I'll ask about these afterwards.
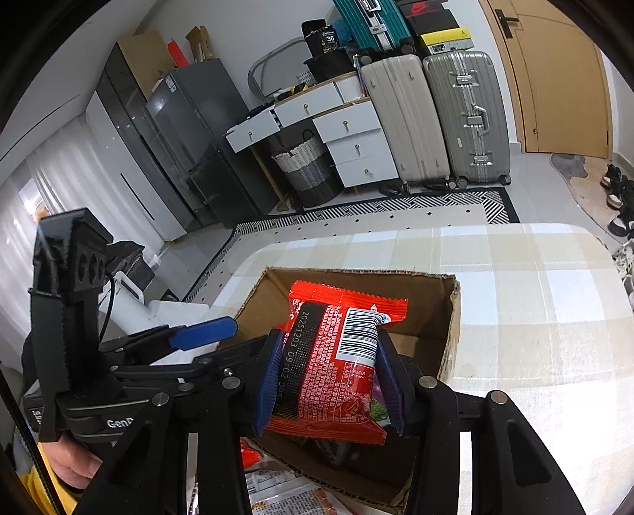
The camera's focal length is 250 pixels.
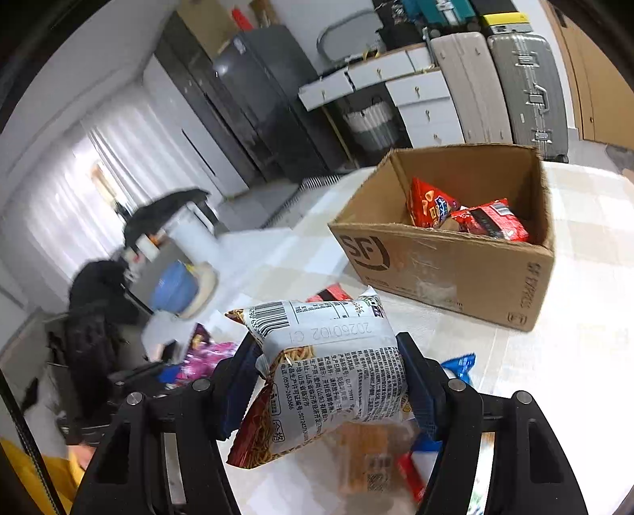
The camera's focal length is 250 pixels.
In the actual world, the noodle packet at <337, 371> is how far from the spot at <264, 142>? Roughly 7.3 feet.
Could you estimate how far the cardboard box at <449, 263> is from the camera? I'd estimate 0.6 feet.
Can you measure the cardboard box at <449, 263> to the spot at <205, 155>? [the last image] Straight line: 10.1 feet.
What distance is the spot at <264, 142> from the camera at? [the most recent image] Approximately 6.5 feet.
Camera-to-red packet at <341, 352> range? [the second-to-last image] About 0.3 feet from the camera.
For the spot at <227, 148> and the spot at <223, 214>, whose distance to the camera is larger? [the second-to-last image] That's the spot at <223, 214>.
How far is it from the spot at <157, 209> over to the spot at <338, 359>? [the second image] Around 5.7 feet.
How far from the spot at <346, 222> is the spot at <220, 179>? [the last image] Approximately 10.0 feet.
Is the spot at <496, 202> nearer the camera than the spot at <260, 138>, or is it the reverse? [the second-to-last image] The spot at <496, 202> is nearer.
